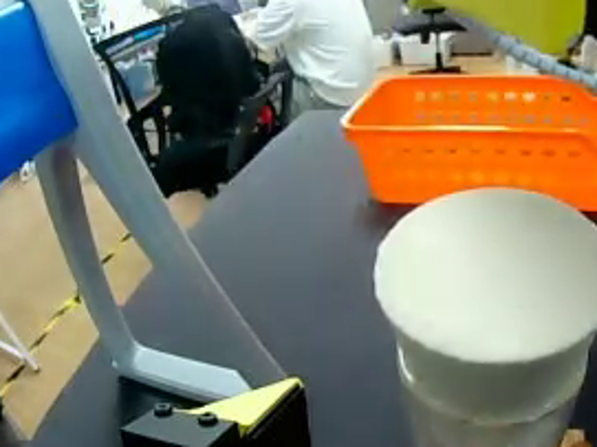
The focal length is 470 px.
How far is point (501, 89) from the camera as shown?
46.5 centimetres

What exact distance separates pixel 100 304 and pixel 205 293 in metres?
0.117

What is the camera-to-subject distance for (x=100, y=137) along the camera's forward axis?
0.202m

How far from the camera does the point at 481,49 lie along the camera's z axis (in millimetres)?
3462

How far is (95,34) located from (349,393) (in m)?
3.323

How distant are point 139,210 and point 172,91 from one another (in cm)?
123.0

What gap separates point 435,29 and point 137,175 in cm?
271.9

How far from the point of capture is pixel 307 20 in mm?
1610

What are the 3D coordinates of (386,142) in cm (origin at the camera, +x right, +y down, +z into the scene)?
(7.7, -7.3, 41.0)

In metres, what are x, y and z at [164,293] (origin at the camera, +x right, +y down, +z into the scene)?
(-0.132, 0.064, 0.431)

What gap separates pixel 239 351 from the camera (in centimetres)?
25.8

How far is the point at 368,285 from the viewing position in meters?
0.371

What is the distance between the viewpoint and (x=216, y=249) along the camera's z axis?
1.538 ft

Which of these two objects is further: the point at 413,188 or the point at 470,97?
the point at 470,97

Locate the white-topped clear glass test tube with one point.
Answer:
[490,329]

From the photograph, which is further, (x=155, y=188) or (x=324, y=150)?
(x=324, y=150)

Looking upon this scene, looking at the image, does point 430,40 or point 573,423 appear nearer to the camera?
point 573,423

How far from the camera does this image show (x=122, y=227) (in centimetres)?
234.6
